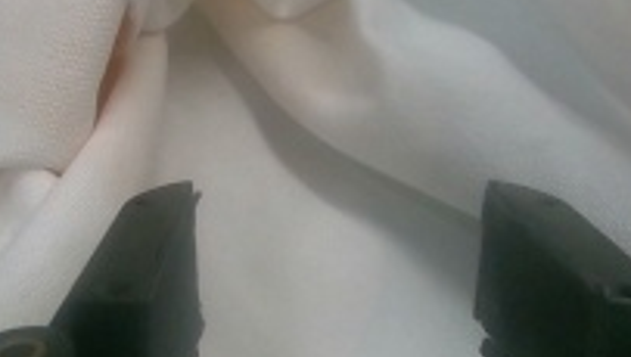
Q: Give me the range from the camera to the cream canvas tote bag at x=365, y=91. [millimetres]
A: It's about 176 mm away.
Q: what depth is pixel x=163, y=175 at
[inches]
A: Approximately 7.8 in.
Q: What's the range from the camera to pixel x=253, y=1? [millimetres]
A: The camera is 194 mm from pixel x=253, y=1.
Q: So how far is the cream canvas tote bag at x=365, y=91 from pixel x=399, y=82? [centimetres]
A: Close to 1.1 cm.
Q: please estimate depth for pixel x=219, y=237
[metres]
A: Pixel x=219, y=237 sits about 0.188 m away.
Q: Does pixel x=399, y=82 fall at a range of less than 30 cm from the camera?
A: Yes.
